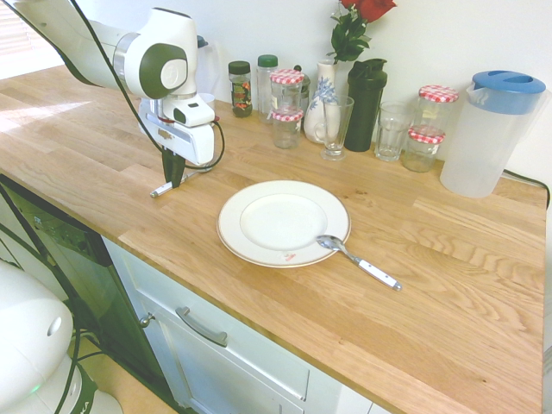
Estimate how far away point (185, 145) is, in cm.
65.9
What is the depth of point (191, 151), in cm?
65.2
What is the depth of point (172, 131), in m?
0.673
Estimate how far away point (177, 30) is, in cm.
54.9
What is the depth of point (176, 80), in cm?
55.0
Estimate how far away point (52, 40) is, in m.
0.477
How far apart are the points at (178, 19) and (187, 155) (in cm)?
23.3
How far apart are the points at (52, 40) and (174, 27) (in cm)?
17.5
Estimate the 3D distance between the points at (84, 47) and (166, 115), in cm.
16.0
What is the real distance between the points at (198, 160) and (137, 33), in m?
0.228
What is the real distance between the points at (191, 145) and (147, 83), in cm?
15.6
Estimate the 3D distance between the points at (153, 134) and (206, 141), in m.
0.143
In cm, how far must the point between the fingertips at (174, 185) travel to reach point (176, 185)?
1.5
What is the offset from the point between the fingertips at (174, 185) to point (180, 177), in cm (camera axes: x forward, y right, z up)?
-1.8, 1.9, 1.8
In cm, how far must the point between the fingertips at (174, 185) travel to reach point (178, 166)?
6.3
